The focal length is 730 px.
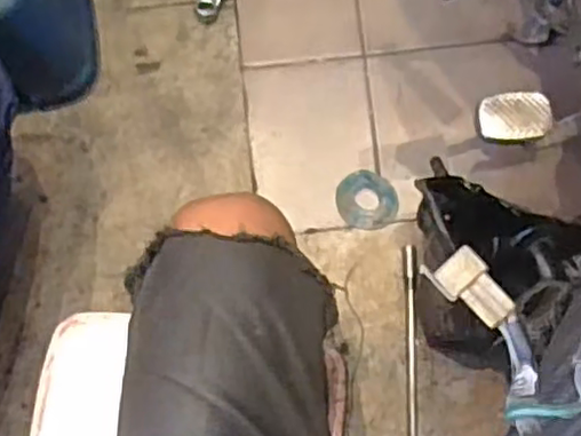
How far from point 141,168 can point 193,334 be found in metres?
0.402

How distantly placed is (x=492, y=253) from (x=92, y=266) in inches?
17.80

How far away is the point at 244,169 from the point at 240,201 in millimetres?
276

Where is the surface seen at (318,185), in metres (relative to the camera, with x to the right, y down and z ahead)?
(0.035, -0.035, 0.873)

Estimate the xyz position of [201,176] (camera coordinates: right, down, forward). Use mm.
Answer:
(-101, -44, 878)

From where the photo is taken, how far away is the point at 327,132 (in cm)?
89.3

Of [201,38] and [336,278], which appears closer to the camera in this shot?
[336,278]

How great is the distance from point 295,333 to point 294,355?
0.057ft

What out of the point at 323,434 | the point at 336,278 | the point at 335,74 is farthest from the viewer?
the point at 335,74

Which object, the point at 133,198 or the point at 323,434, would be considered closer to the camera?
the point at 323,434

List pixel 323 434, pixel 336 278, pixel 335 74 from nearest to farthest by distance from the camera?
pixel 323 434 → pixel 336 278 → pixel 335 74

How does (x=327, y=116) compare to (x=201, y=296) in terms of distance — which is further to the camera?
(x=327, y=116)

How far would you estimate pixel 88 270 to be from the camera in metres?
0.858

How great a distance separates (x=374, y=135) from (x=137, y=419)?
19.09 inches

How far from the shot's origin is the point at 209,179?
0.876 m

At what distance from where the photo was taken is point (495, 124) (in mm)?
560

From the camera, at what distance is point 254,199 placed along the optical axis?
615 mm

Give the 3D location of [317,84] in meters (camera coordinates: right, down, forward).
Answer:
(0.035, -0.157, 0.913)

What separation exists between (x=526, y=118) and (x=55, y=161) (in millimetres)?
557

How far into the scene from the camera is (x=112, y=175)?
34.73 inches

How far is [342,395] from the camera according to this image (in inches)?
30.05

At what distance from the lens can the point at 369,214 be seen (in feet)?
2.776

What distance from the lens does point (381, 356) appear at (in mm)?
806
